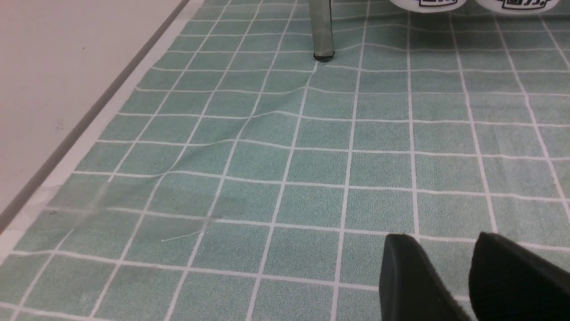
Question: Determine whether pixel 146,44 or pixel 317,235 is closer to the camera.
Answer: pixel 317,235

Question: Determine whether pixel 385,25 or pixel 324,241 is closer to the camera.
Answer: pixel 324,241

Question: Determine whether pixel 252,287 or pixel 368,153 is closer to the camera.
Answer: pixel 252,287

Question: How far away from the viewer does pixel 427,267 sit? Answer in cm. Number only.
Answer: 9.3

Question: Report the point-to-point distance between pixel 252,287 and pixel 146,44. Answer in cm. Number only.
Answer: 37.4

